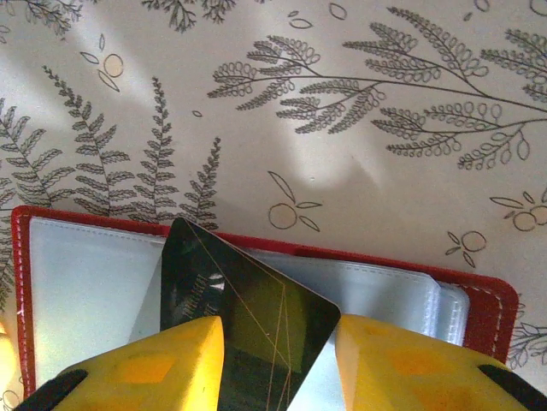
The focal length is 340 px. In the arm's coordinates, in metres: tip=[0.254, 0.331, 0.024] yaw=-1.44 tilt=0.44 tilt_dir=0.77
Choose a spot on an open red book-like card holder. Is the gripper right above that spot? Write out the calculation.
Open red book-like card holder: pixel (85, 291)
Where the gripper would land: (280, 332)
Gap right in the picture ≈ -0.069 m
Gap up in the picture ≈ 0.006 m
Picture right, in the arm's axes = (cos(yaw), sin(yaw)) = (cos(-1.44), sin(-1.44)) = (0.130, -0.991)
Picture up, in the arm's axes = (-sin(yaw), cos(yaw)) = (0.991, 0.130)
Move = gap right × picture right + gap up × picture up = -0.069 × (0.130, -0.991) + 0.006 × (0.991, 0.130) = (-0.003, 0.069) m
New position = tip + move = (0.254, 0.331) + (-0.003, 0.069) = (0.251, 0.400) m
Distance to move = √((-0.003)² + 0.069²) = 0.069 m
Lined up (within 0.02 m)? 0.069 ≥ 0.02, so no
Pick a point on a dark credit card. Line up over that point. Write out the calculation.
Dark credit card: pixel (244, 295)
Where the gripper would land: (280, 332)
Gap right in the picture ≈ -0.010 m
Gap up in the picture ≈ 0.010 m
Picture right, in the arm's axes = (cos(yaw), sin(yaw)) = (cos(-1.44), sin(-1.44)) = (0.130, -0.991)
Picture up, in the arm's axes = (-sin(yaw), cos(yaw)) = (0.991, 0.130)
Move = gap right × picture right + gap up × picture up = -0.010 × (0.130, -0.991) + 0.010 × (0.991, 0.130) = (0.009, 0.011) m
New position = tip + move = (0.254, 0.331) + (0.009, 0.011) = (0.263, 0.342) m
Distance to move = √(0.009² + 0.011²) = 0.014 m
Lined up to begin with (within 0.02 m)? 0.014 < 0.02, so yes
